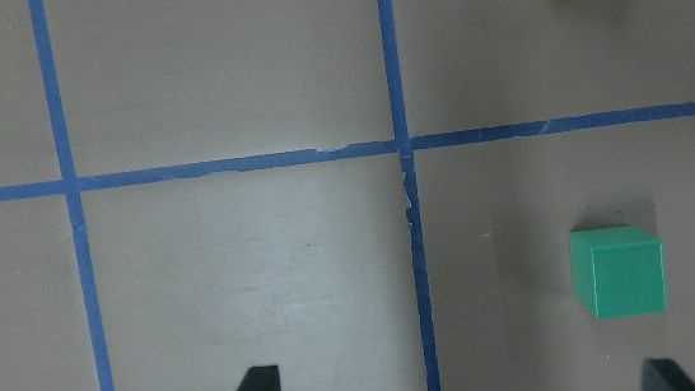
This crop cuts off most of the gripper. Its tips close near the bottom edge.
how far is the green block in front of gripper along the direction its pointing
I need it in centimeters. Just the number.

23.3

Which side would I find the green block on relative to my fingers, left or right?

right

